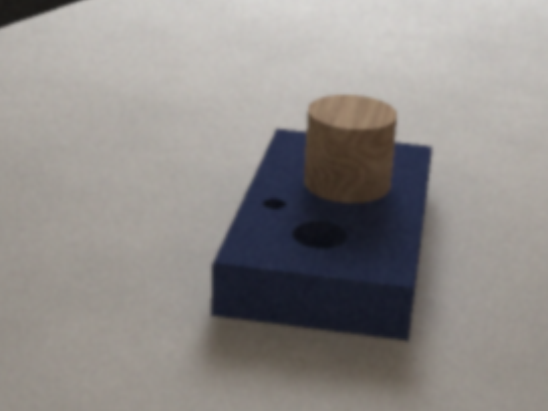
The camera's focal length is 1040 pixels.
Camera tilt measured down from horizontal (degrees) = 28
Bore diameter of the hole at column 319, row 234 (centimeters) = 1.6
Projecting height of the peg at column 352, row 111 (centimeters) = 2.4
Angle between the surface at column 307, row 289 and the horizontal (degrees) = 90
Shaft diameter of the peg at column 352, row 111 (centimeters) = 2.7
